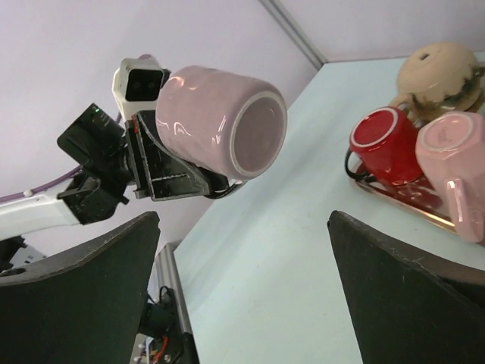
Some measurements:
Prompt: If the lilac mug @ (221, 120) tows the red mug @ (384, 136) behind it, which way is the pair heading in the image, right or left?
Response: Left.

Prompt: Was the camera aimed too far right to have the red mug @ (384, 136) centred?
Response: No.

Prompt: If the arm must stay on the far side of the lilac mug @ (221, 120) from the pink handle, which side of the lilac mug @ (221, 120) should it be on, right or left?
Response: Left.

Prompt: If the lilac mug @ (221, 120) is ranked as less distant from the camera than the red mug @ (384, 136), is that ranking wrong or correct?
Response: Correct.

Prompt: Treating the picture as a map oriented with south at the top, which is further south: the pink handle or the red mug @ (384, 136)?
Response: The red mug.

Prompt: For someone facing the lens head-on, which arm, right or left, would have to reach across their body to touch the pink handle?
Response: Right.

